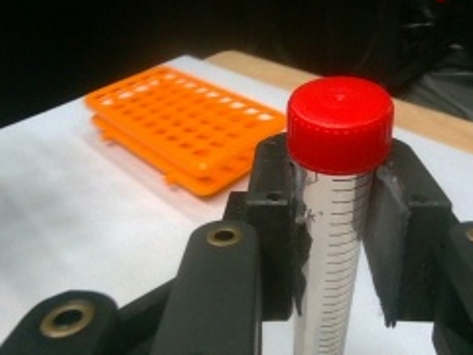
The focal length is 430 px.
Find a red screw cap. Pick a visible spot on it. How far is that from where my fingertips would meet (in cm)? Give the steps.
Where the fingertips would meet: at (321, 172), depth ≈ 11.2 cm
Red screw cap: at (337, 105), depth ≈ 7.4 cm
Forward = object depth - fingertip depth = 7.4 - 11.2 = -3.8 cm
Right of the fingertips ≈ 0.0 cm
Down from the fingertips ≈ -1.4 cm
Straight-line distance = √(forward² + right² + down²) = √((-3.8)² + 0.0² + (-1.4)²) = 4.0 cm
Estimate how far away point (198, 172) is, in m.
0.389
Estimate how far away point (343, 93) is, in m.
0.076
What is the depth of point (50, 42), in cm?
104.5
